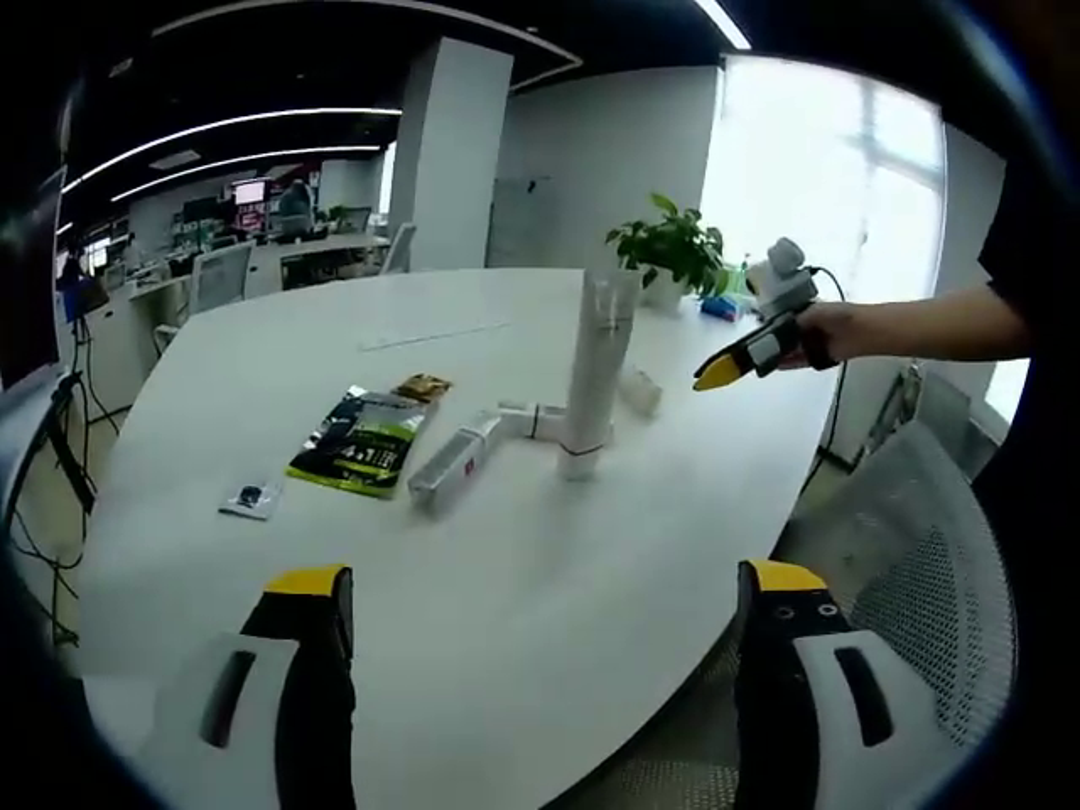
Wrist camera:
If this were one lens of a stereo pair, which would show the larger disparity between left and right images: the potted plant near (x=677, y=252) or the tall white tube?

The tall white tube

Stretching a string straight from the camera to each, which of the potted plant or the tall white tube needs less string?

The tall white tube

